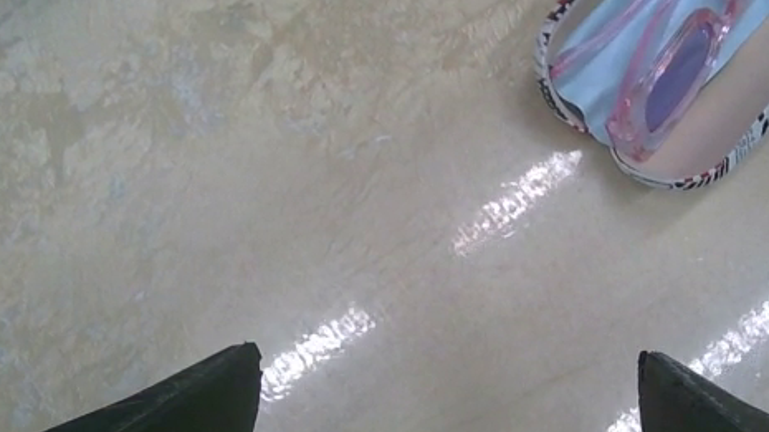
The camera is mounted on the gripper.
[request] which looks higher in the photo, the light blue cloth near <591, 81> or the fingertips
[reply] The light blue cloth near <591, 81> is higher in the photo.
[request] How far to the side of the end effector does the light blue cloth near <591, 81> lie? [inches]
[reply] About 2.3 in right.
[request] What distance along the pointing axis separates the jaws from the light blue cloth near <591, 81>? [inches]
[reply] Something like 6.6 in.
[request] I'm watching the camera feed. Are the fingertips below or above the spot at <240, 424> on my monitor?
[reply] In the image, the fingertips are above the spot at <240, 424>.
